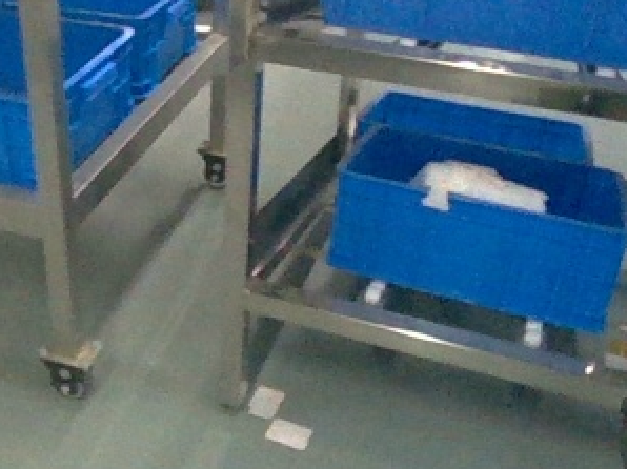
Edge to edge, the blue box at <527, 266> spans 0.4 meters.
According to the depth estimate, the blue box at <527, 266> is 1.2 meters from the camera.
